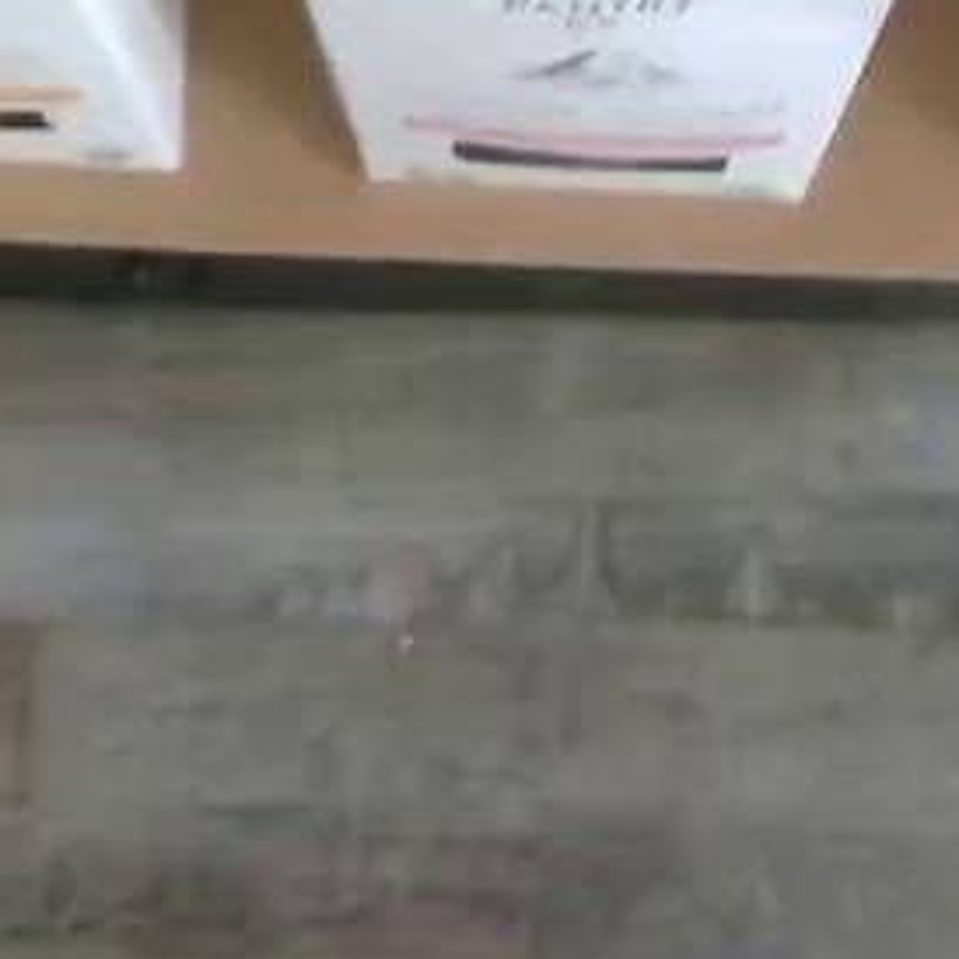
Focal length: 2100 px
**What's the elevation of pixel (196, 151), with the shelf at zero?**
It's 0.0 cm up.

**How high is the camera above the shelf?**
The camera is at 57.1 cm.

